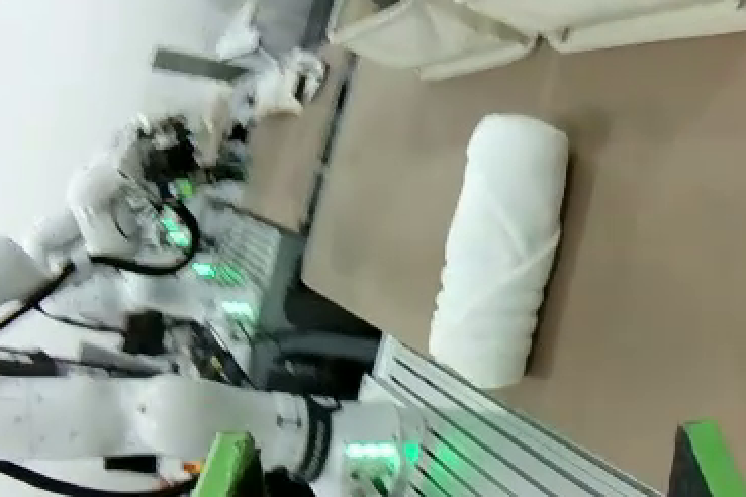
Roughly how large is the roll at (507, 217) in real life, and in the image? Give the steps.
Real size ≈ 21.1 cm
Edge pixels: (470, 380), (530, 118)
Size in pixels = √((530 - 470)² + (380 - 118)²) = 269 px
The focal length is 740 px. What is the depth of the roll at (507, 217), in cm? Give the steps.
Distance from the camera = focal length × real size / size in pixels = 740 × 21.1 / 269 = 58.0 cm
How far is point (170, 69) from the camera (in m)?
2.357
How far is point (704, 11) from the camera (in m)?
0.456
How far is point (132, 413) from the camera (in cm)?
86.7
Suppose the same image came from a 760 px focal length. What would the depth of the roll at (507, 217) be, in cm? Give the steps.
Distance from the camera = focal length × real size / size in pixels = 760 × 21.1 / 269 = 59.6 cm
